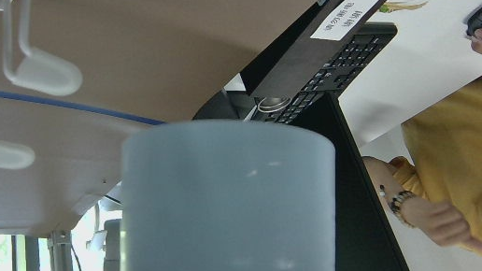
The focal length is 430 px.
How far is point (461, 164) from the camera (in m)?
0.99
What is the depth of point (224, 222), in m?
0.12
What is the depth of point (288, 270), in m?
0.12
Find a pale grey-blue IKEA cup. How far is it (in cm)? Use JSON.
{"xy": [227, 227], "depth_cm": 12.4}
